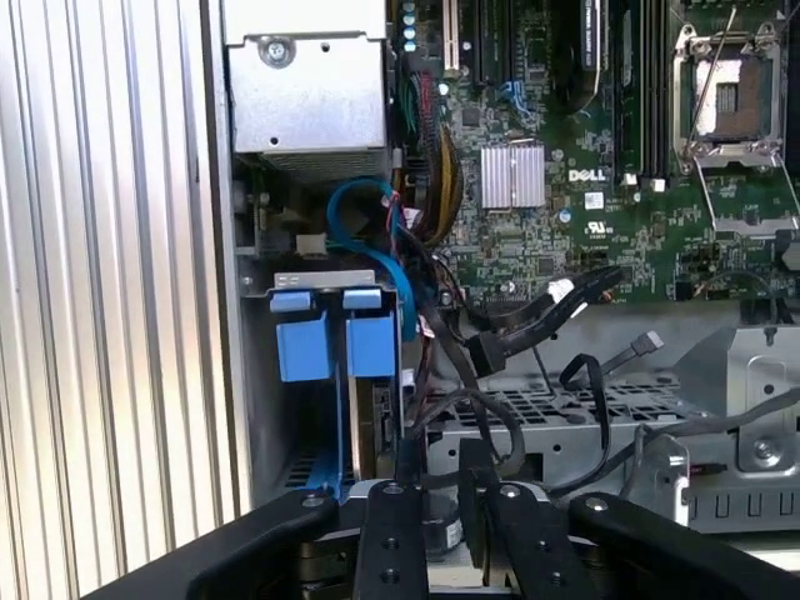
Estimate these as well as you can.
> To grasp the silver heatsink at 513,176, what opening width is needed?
about 0.043 m
